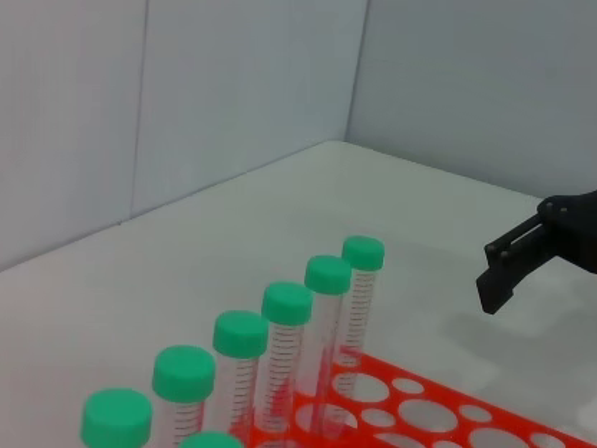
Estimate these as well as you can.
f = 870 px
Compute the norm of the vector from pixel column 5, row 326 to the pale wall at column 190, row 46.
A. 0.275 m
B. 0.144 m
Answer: A
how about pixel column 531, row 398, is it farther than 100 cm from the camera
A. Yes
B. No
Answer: B
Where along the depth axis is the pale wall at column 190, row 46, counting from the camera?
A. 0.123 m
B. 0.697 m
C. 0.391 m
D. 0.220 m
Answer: B
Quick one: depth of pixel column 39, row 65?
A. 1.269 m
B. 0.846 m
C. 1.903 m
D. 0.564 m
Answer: D
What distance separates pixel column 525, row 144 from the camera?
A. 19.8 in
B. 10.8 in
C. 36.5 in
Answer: C
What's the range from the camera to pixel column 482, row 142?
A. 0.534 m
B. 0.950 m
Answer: B
